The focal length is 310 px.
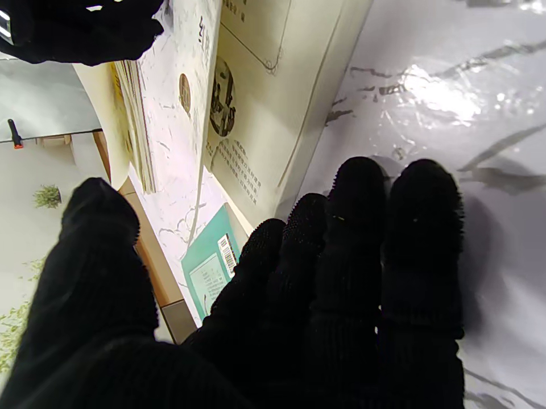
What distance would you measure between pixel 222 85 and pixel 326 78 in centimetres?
7.6

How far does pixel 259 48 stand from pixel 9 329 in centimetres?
71.4

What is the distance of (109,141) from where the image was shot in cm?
48.4

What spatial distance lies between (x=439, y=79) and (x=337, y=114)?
0.130ft

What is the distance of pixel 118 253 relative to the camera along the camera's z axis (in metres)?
0.067

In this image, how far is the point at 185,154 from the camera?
0.935 ft

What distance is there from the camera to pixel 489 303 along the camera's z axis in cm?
8.6

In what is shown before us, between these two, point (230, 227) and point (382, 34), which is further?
point (230, 227)

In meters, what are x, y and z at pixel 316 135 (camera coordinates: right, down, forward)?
(0.018, -0.028, 0.129)

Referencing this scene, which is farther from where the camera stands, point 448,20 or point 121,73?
point 121,73

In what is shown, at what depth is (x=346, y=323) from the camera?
0.076 metres

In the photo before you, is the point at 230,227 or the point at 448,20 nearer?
the point at 448,20

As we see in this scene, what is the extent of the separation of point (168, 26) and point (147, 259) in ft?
1.893

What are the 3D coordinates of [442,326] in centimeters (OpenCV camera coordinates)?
(3.9, 2.8, 7.0)

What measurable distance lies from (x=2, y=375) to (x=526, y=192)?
732mm

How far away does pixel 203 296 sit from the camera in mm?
329

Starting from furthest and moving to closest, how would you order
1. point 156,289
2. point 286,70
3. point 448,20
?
point 156,289, point 286,70, point 448,20

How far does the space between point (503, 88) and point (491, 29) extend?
0.014 metres

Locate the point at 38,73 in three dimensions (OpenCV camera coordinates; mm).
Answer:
(-1600, -893, 2136)

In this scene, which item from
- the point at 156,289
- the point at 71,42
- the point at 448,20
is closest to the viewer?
the point at 448,20

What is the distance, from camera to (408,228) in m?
0.075

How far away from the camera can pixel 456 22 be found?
0.077m

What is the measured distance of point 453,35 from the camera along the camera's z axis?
78mm
